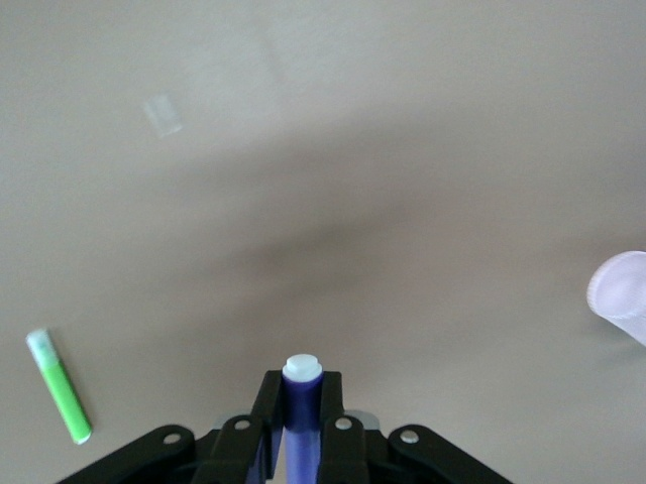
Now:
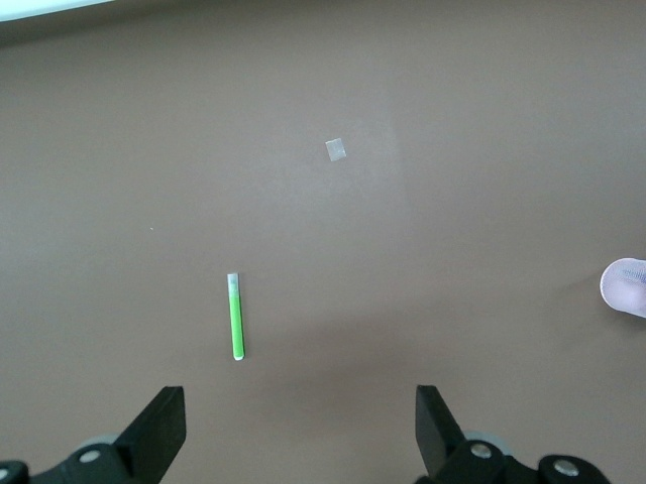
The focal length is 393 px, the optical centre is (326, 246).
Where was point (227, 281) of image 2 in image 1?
[29, 346]
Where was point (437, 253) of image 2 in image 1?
[356, 271]
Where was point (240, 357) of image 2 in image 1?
[86, 437]
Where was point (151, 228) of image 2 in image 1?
out of view
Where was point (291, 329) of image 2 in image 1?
[151, 393]
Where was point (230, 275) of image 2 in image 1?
[33, 337]
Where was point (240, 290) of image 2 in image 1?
[59, 352]
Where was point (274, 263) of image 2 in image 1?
[100, 312]
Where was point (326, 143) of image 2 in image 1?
[142, 105]
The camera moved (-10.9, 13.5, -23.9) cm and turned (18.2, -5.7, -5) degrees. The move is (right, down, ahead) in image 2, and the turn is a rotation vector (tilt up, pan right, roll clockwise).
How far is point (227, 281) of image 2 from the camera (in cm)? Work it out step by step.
Match in image 1: (29, 346)
Lens distortion: small
Corrected for the turn = (29, 346) rotated by (-18.2, 5.7, 5) degrees = (40, 454)
Shift in x = 40 - 227 = -187 px
Pixels from centre = 40 - 326 = -286 px
Depth = (focal length · move right - pixels from centre · move ahead) / shift = (393 · (-10.9) - (-286) · (-23.9)) / (-187) = (-4283.7 - 6835.4) / (-187) = -11119.1 / (-187) = 59.5 cm
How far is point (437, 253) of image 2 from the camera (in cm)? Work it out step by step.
Match in image 1: (356, 271)
Lens distortion: small
Corrected for the turn = (356, 271) rotated by (-18.2, 5.7, 5) degrees = (392, 409)
Shift in y = 409 - 253 = 156 px
Pixels from centre = 409 - 246 = 163 px
Depth = (focal length · move down - pixels from centre · move ahead) / shift = (393 · 13.5 - 163 · (-23.9)) / 156 = (5305.5 - (-3895.7)) / 156 = 9201.2 / 156 = 59.0 cm
